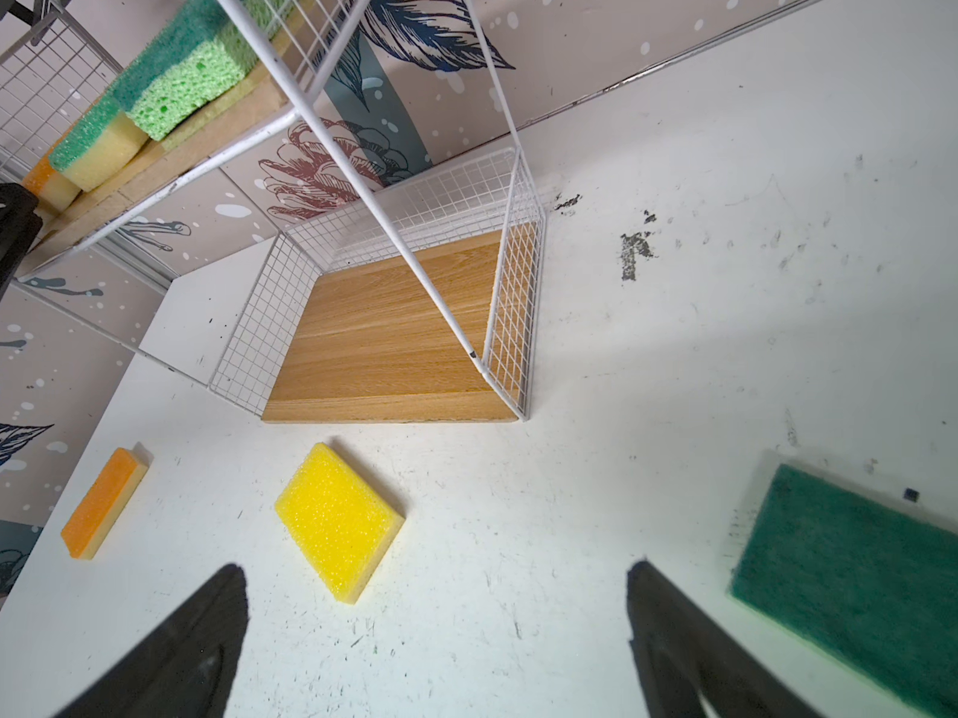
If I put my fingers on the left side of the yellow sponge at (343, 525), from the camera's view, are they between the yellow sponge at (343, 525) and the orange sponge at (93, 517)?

Yes.

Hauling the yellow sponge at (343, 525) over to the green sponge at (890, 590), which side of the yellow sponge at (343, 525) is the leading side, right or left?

Right.

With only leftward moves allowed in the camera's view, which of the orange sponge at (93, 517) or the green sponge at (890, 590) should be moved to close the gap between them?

The green sponge.

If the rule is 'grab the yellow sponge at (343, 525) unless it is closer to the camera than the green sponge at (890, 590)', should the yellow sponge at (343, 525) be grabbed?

Yes.

